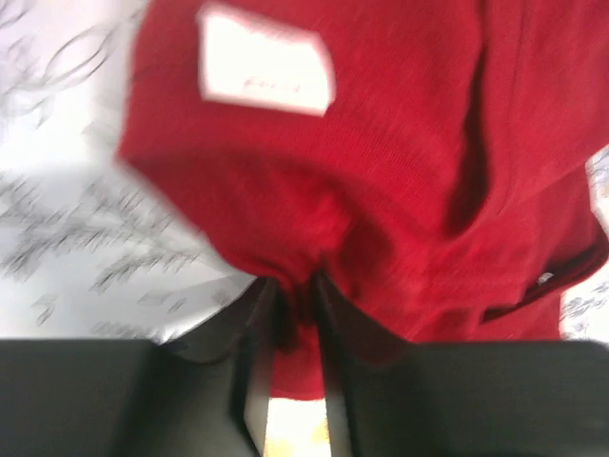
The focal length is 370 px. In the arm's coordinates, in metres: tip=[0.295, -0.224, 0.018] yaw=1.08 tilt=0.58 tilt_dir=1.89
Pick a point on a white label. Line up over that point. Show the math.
White label: pixel (261, 62)
Going straight down, the gripper lands at: (293, 277)
Error right in the image ≈ -0.013 m
Error up in the image ≈ 0.079 m
Image right, in the arm's axes = (cos(yaw), sin(yaw)) = (cos(1.08), sin(1.08)) = (0.471, 0.882)
Image up, in the arm's axes = (-sin(yaw), cos(yaw)) = (-0.882, 0.471)
Move = error right * image right + error up * image up = -0.013 * (0.471, 0.882) + 0.079 * (-0.882, 0.471) = (-0.076, 0.026) m
Goal = tip + move = (0.295, -0.224) + (-0.076, 0.026) = (0.219, -0.198) m
Length of the move = sqrt((-0.076)^2 + 0.026^2) = 0.080 m
Already lined up (within 0.02 m)? 0.080 >= 0.02, so no
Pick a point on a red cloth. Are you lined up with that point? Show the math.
Red cloth: pixel (434, 190)
Going straight down, the gripper lands at: (293, 277)
Error right in the image ≈ 0.044 m
Error up in the image ≈ 0.038 m
Image right, in the arm's axes = (cos(yaw), sin(yaw)) = (cos(1.08), sin(1.08)) = (0.471, 0.882)
Image up, in the arm's axes = (-sin(yaw), cos(yaw)) = (-0.882, 0.471)
Move = error right * image right + error up * image up = 0.044 * (0.471, 0.882) + 0.038 * (-0.882, 0.471) = (-0.013, 0.057) m
Goal = tip + move = (0.295, -0.224) + (-0.013, 0.057) = (0.282, -0.167) m
Length of the move = sqrt((-0.013)^2 + 0.057^2) = 0.058 m
Lined up (within 0.02 m)? 0.058 >= 0.02, so no
